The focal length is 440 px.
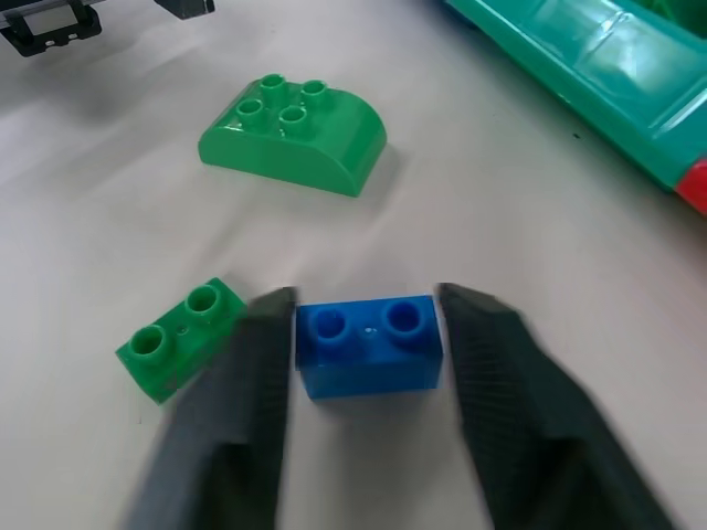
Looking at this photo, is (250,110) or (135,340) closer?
(135,340)

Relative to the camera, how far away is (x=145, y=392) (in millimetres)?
112

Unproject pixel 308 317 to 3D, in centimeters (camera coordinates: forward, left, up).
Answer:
(9.7, 0.9, -1.2)

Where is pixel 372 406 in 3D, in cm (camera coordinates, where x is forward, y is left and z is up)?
(11.3, -0.6, -3.7)

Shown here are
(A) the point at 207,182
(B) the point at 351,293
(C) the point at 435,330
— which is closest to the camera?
(C) the point at 435,330

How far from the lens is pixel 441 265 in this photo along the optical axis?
0.448 ft

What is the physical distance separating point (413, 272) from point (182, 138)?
119 mm

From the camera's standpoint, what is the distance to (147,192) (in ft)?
0.565

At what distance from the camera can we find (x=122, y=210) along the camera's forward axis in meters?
0.167

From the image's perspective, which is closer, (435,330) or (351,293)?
(435,330)

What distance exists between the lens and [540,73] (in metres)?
0.153

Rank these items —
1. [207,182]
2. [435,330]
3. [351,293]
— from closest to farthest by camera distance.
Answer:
[435,330] → [351,293] → [207,182]

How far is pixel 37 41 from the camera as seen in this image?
180mm

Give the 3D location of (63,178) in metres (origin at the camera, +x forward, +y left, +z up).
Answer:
(0.180, 0.118, 0.036)

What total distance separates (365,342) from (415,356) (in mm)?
12

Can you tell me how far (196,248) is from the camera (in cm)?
15.3

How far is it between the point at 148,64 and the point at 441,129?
15.3cm

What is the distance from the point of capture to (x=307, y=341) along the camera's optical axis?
0.096 meters

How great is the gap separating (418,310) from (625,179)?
0.105m

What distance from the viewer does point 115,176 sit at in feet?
0.586

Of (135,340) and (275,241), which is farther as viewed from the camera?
(275,241)

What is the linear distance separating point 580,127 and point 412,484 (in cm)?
14.3
